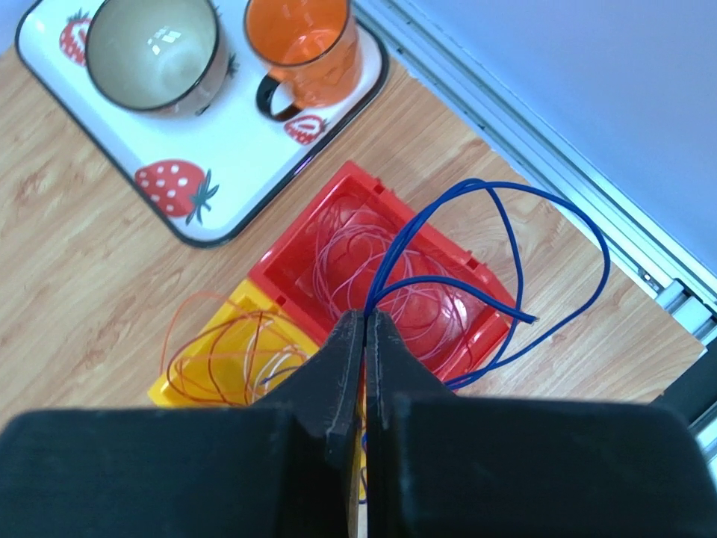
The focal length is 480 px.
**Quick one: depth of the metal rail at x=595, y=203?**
43.6 cm

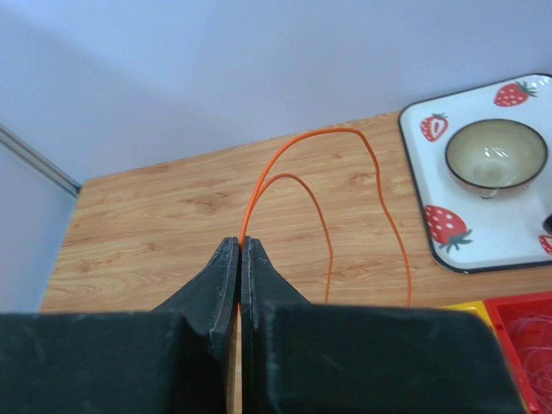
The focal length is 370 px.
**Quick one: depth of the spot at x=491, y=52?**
66.5 cm

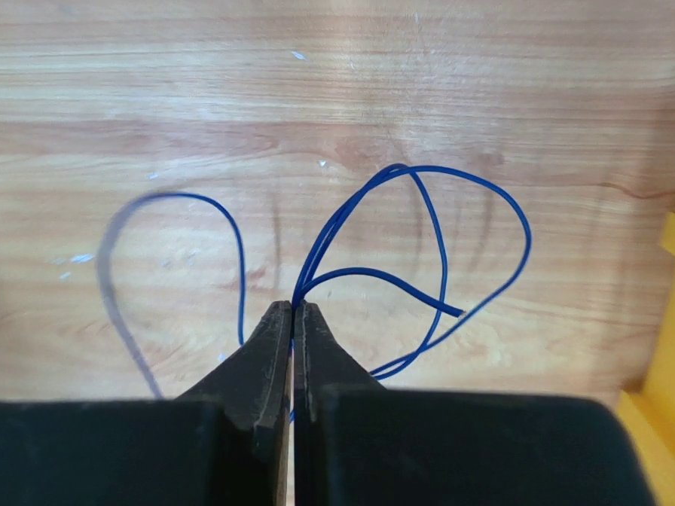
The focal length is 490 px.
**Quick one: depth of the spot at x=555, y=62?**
17.4 cm

